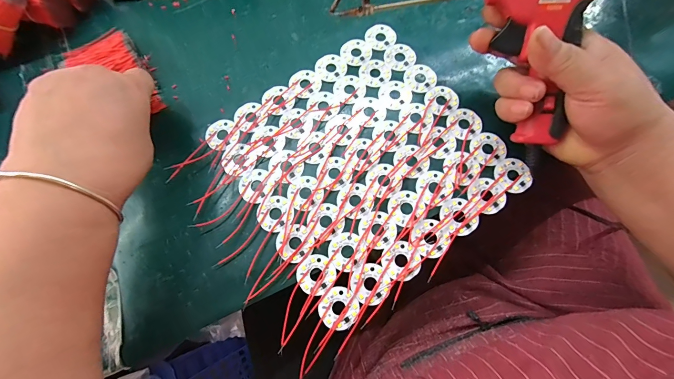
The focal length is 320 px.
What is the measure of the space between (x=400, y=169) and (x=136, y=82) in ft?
0.723

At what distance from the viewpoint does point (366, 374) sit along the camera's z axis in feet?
1.005

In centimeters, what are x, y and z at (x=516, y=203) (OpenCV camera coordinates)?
(20.7, 1.6, 36.7)

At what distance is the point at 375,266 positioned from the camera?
0.256m

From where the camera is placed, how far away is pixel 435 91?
0.303 m

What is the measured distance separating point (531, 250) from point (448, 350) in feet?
0.507

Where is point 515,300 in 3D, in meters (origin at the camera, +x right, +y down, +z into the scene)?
(0.182, 0.113, 0.325)

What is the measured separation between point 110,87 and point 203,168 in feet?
0.303

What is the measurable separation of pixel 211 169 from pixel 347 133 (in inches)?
5.00

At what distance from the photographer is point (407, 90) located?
305 millimetres

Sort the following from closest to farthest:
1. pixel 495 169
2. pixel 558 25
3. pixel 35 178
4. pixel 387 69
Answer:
1. pixel 35 178
2. pixel 558 25
3. pixel 495 169
4. pixel 387 69

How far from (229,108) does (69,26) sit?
0.210m

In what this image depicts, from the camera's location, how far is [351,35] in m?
0.328

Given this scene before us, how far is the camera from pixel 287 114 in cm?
30.1

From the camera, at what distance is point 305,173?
28.2 cm

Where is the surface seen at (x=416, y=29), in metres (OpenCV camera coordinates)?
(0.082, -0.165, 0.329)

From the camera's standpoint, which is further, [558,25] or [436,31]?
[436,31]

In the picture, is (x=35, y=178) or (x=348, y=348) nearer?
(x=35, y=178)

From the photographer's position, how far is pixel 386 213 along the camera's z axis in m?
0.269

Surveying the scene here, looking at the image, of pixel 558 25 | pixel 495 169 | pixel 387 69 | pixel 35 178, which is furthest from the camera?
pixel 387 69

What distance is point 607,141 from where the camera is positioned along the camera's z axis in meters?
0.232

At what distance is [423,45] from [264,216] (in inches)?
9.05

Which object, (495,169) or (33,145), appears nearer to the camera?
(33,145)
